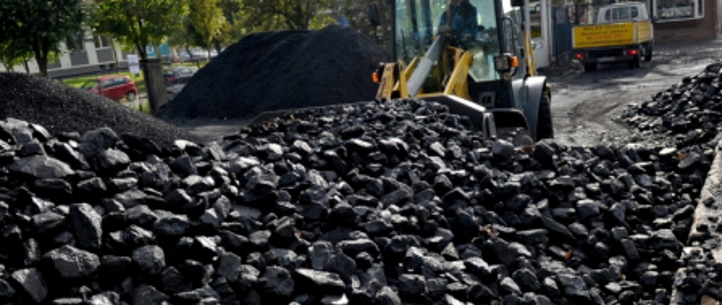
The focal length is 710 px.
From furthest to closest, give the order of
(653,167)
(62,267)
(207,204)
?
(653,167), (207,204), (62,267)

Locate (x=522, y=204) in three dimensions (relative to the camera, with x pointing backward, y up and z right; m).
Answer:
(-5.57, -0.41, 1.28)

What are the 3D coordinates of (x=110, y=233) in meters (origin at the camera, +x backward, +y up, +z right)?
(-4.05, -0.45, -1.41)

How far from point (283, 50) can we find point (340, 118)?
45.9ft

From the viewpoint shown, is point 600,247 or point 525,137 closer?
point 600,247

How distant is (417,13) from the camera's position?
9.29 meters

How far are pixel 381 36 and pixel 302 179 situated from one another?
80.2 feet

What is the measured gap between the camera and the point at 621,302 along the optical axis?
469 cm

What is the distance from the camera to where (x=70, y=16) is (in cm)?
2381

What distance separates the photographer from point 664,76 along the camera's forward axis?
19.0 m

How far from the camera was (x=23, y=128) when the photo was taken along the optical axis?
5.13 meters

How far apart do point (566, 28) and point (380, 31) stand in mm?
7533

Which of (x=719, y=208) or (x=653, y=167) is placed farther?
(x=653, y=167)

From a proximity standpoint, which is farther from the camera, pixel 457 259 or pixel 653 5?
pixel 653 5

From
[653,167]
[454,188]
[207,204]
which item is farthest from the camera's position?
[653,167]

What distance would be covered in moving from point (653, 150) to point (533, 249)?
369cm

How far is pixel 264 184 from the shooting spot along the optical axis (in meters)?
4.88

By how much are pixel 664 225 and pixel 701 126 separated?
494 cm

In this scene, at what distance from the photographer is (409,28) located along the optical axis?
371 inches

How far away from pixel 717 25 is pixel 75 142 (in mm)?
33134

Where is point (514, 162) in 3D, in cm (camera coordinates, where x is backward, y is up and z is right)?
(-660, -9, 144)

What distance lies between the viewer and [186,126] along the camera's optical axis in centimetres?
1843

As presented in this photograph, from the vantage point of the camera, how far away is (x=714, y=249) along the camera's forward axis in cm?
517
